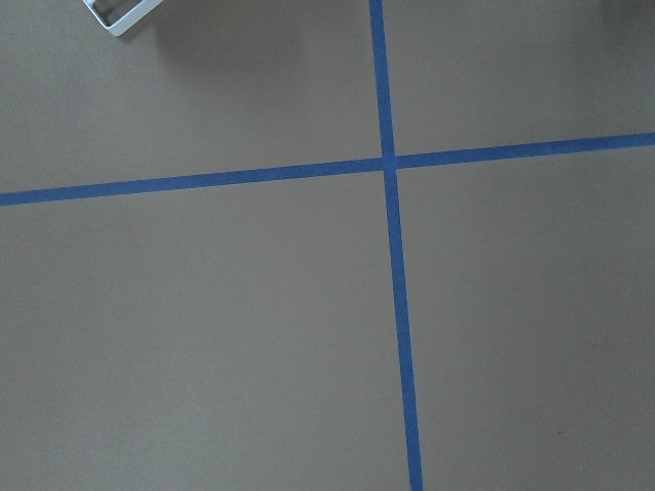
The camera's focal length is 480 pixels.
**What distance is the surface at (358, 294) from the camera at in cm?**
36.9cm.

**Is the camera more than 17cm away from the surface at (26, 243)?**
Yes.

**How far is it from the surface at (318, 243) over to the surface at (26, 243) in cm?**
23.6cm.

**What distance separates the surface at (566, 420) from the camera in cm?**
36.3cm.

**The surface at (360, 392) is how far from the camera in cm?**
37.1cm.

